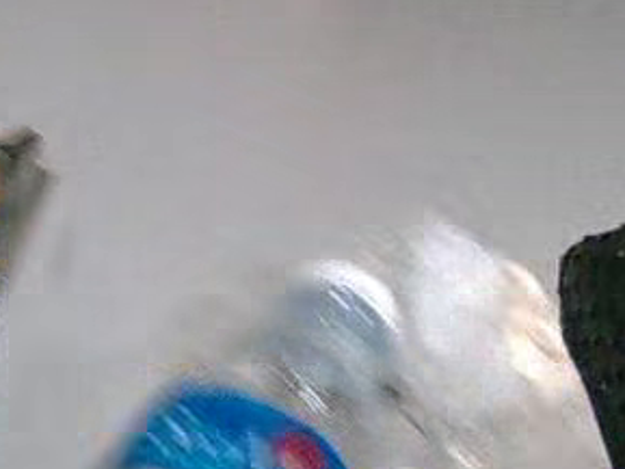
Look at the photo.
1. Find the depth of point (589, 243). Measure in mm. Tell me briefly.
The camera sees point (589, 243) at a depth of 104 mm.
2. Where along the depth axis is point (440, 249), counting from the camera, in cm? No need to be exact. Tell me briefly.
From where the picture was taken, point (440, 249) is about 23 cm away.
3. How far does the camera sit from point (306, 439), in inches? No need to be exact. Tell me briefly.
In camera coordinates, point (306, 439) has a depth of 6 in.
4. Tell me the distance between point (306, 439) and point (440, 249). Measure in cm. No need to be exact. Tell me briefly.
Straight-line distance, point (306, 439) to point (440, 249): 8 cm.
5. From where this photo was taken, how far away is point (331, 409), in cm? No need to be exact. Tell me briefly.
In this image, the depth of point (331, 409) is roughly 18 cm.
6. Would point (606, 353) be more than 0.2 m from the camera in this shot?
No
